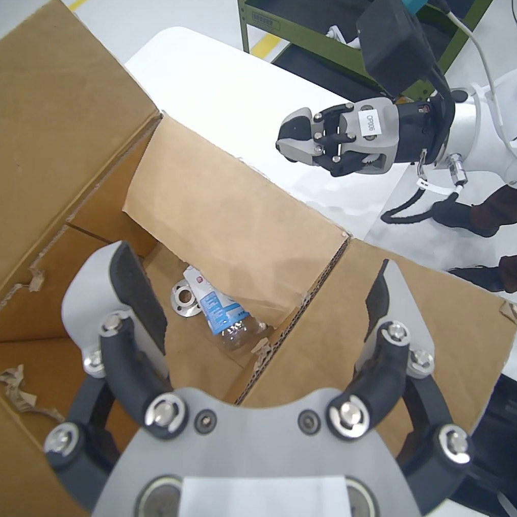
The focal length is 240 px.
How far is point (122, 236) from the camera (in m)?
0.322
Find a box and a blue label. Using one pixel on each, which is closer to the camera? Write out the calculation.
Box: at (11, 241), depth ≈ 22.0 cm
Blue label: at (220, 317), depth ≈ 28.8 cm
Depths: 22.0 < 28.8
Answer: box
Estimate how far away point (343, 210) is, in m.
0.392
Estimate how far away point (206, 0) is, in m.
1.440
